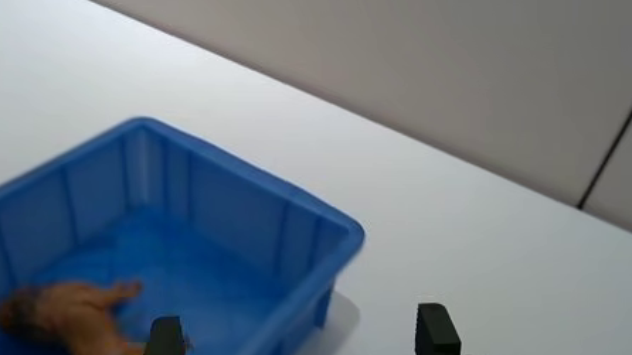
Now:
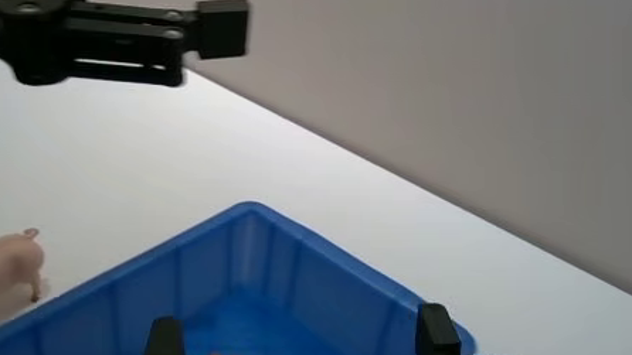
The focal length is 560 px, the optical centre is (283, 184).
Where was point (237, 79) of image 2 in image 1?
[136, 3]
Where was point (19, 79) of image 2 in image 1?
out of view
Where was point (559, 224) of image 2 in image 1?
[457, 124]
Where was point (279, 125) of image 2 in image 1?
[183, 47]
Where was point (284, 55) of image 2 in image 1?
out of view
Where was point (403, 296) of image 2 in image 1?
[295, 194]
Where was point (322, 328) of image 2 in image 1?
[224, 238]
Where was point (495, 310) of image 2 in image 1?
[396, 209]
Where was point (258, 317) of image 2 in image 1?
[160, 233]
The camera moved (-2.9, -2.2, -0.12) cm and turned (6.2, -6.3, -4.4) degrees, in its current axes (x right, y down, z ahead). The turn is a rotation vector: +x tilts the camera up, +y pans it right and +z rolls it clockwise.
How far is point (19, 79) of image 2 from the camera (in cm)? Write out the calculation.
Same point in image 1: out of view, so can't triangulate
Depth by eye ≈ 17.8 cm
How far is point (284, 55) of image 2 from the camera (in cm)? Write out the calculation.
Same point in image 1: out of view, so can't triangulate
Depth by eye ≈ 64.4 cm
